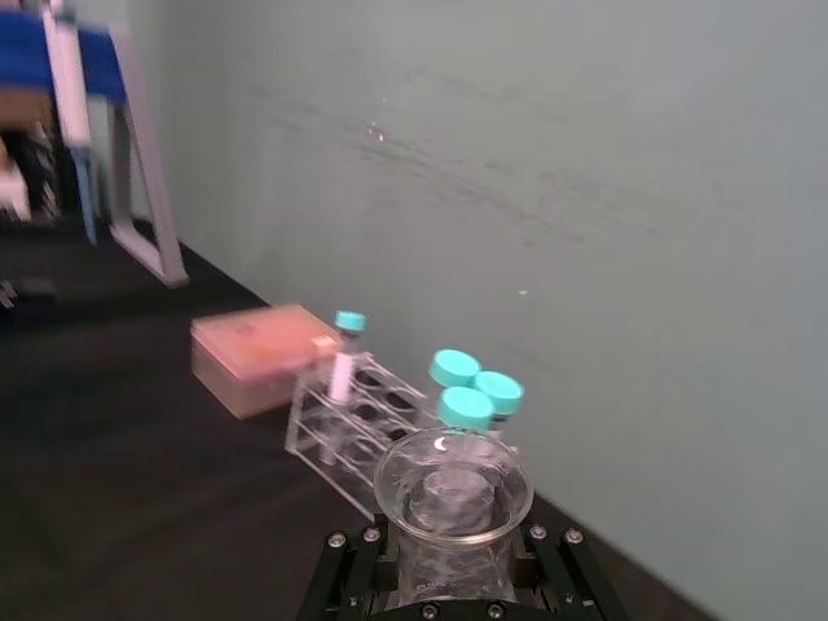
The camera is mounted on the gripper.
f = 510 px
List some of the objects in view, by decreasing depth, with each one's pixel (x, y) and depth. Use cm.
- pink plastic box: [251, 361]; 43.2 cm
- clear test tube rack: [343, 444]; 40.2 cm
- tube with teal cap: [349, 325]; 39.0 cm
- tube with teal cap: [449, 368]; 35.7 cm
- tube with teal cap: [506, 395]; 34.1 cm

